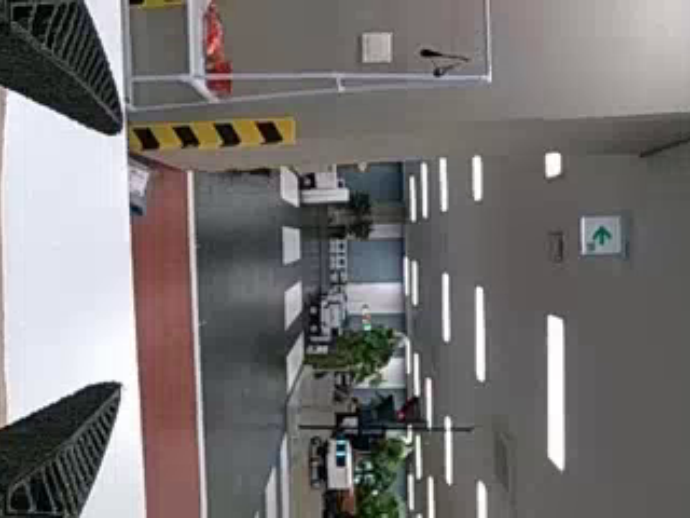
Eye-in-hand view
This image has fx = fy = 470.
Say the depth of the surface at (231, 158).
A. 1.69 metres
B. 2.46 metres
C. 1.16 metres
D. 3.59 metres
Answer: B.
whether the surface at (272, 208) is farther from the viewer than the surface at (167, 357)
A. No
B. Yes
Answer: B.
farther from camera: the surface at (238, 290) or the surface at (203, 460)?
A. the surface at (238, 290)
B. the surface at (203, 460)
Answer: A.
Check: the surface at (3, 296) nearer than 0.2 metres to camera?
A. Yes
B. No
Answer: B.
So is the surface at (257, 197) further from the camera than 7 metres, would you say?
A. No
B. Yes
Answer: A.
